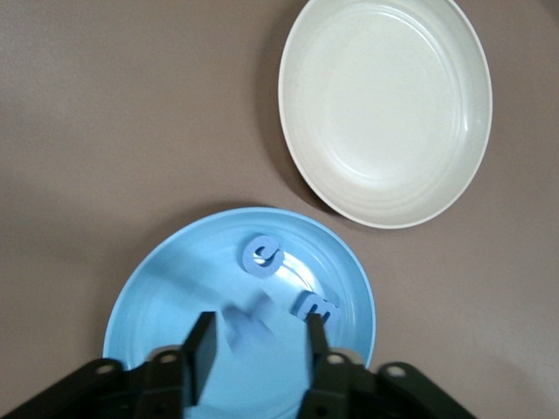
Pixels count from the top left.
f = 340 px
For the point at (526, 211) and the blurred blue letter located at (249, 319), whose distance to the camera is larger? The point at (526, 211) is farther.
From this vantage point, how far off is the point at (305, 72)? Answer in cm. The depth is 25.4cm.
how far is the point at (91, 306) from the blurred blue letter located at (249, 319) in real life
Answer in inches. Around 4.3in, point to point.
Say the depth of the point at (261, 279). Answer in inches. I'd say 10.2in.
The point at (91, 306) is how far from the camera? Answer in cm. Roughly 22.9cm from the viewpoint.
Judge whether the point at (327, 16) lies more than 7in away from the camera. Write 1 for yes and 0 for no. 1
